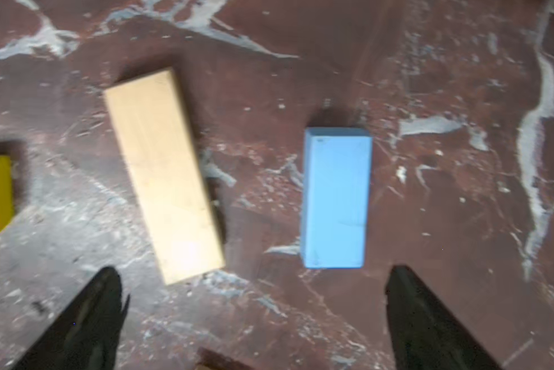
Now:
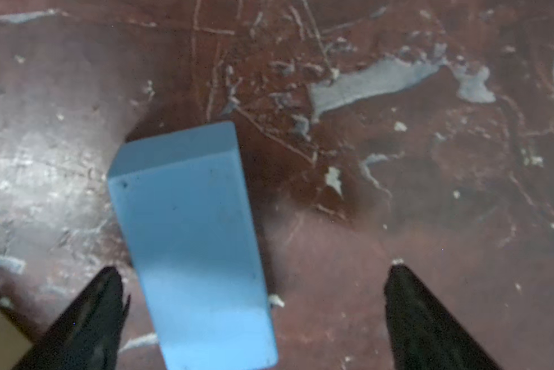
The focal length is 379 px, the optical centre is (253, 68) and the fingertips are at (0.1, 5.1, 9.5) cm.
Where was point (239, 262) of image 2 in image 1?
[358, 199]
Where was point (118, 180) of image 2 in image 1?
[316, 138]
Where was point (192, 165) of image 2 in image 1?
[351, 139]
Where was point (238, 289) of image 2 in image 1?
[354, 213]
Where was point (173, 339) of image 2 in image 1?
[314, 233]
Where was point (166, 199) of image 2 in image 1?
[335, 153]
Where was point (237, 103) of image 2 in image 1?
[364, 120]
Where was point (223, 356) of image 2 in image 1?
[336, 252]
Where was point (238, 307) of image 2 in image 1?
[351, 224]
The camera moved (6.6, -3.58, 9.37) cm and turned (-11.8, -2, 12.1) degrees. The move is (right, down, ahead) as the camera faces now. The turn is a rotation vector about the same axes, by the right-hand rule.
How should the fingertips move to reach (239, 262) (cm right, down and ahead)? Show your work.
Same point in image 1: (358, 199)
Lens distortion: small
Corrected for the turn = (358, 199) rotated by (11.8, 2, -12.1) degrees = (384, 93)
Parallax in y = 93 − 262 = -169 px
Pixels from centre = 93 − 68 = 25 px
Depth = (focal length × move down − pixels from centre × move ahead) ÷ parallax = (379 × (-3.58) − 25 × 9.37) ÷ (-169) = (-1356.82 − 234.25) ÷ (-169) = -1591.07 ÷ (-169) = 9.4 cm
Right of the camera ≈ -0.3 cm
Down from the camera ≈ 4.5 cm
From the fingertips = (right, down, depth) − fingertips = (-0.3, 4.5, 9.4) − (0.1, 5.1, 9.5) = (-0.4, -0.6, -0.1) cm
Would the fingertips close on that exact spot? yes
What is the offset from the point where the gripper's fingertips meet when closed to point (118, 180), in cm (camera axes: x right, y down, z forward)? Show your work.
Same point in image 1: (316, 138)
Lens distortion: small
Corrected for the turn = (316, 138) rotated by (11.8, 2, -12.1) degrees = (334, 44)
Parallax in x = 334 − 118 = 216 px
Pixels from centre = 334 − 253 = 81 px
Depth = (focal length × move right − pixels from centre × move ahead) ÷ parallax = (379 × 6.6 − 81 × 9.37) ÷ 216 = (2501.4 − 758.97) ÷ 216 = 1742.43 ÷ 216 = 8.1 cm
Right of the camera ≈ -2.9 cm
Down from the camera ≈ 2.2 cm
From the fingertips = (right, down, depth) − fingertips = (-2.9, 2.2, 8.1) − (0.1, 5.1, 9.5) = (-3.0, -2.9, -1.4) cm
Would the fingertips close on that exact spot? no
